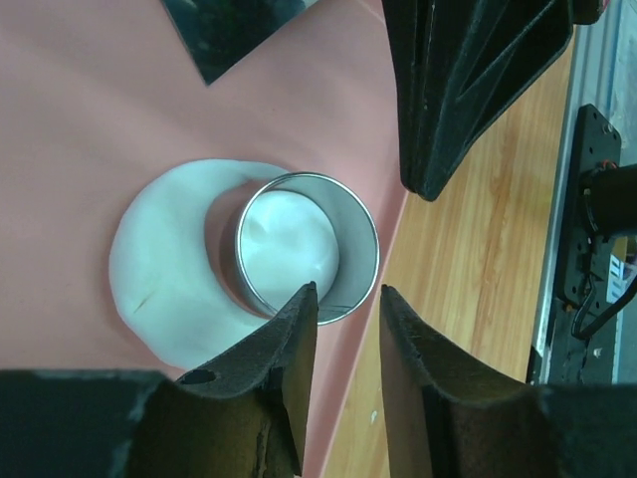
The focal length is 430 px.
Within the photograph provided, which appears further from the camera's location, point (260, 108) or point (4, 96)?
point (260, 108)

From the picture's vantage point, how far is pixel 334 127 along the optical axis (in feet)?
0.822

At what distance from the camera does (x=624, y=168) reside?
1.142 ft

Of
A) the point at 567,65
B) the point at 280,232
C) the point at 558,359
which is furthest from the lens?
the point at 567,65

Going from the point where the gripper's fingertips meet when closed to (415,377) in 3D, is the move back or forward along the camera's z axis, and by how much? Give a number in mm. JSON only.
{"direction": "back", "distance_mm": 77}

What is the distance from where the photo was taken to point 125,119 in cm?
19.5

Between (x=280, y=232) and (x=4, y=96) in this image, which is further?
(x=280, y=232)

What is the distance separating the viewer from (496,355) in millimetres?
304

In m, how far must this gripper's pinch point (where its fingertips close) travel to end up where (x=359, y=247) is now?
0.074

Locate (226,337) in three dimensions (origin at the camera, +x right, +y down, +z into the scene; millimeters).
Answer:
(-40, 43, 192)

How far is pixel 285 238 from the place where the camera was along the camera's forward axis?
0.725 feet

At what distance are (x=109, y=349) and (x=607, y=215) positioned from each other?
38.2 cm

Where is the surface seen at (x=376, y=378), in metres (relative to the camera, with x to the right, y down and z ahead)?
(0.034, 0.082, 0.249)

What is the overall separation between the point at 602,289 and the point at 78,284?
40.5 cm

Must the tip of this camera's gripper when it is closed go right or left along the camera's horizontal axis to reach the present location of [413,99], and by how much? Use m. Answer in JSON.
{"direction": "right", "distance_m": 0.021}

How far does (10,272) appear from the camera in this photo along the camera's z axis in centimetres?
16.9

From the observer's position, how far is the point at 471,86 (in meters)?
0.139

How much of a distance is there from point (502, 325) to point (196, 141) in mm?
245

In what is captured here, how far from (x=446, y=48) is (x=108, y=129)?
0.471 feet

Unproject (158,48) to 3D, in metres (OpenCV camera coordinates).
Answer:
(-0.074, -0.088, 0.205)

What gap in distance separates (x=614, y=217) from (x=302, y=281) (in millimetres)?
293

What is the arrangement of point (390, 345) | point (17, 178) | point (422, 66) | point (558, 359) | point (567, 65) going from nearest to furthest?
point (390, 345) < point (422, 66) < point (17, 178) < point (558, 359) < point (567, 65)

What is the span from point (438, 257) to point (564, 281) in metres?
0.143

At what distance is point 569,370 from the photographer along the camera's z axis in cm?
34.7

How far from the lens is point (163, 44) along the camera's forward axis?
0.678 feet

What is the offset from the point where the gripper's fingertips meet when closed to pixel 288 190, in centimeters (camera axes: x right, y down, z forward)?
(-2.6, -4.4, 7.4)

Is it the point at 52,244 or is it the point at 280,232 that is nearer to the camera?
the point at 52,244
